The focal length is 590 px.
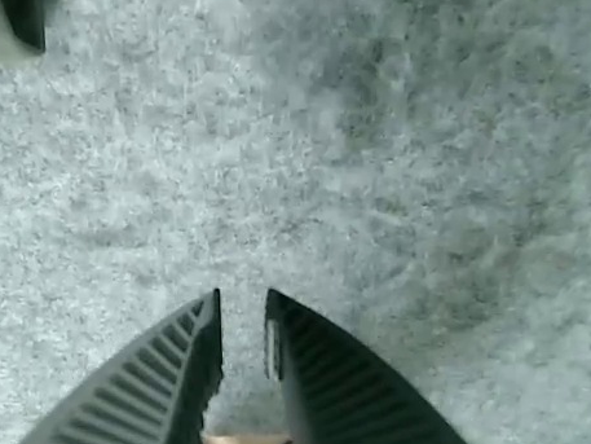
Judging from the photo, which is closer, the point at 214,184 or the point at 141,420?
the point at 141,420

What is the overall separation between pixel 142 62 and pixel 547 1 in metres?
0.087

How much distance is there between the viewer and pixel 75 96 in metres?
0.134

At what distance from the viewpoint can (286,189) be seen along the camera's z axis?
0.504ft

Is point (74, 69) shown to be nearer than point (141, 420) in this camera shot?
No

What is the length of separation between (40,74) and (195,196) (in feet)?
0.154

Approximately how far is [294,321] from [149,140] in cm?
5.8

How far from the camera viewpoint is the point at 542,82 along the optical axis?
5.38 inches

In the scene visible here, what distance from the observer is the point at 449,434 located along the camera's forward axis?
8.8 cm

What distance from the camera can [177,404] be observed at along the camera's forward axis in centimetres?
9.5

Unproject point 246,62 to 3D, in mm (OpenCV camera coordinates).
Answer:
(-11, -36, 131)

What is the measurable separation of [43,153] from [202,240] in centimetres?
4.7

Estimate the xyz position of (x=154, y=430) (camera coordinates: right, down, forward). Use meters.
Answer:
(-0.021, 0.031, 0.088)

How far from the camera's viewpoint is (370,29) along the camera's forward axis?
0.127m

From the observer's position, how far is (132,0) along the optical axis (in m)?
0.121

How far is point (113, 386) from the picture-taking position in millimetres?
98

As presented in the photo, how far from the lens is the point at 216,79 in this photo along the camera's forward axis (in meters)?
0.133

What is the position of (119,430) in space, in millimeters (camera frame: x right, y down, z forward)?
(-27, 31, 88)

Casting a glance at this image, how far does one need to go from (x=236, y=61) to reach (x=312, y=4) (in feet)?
0.069
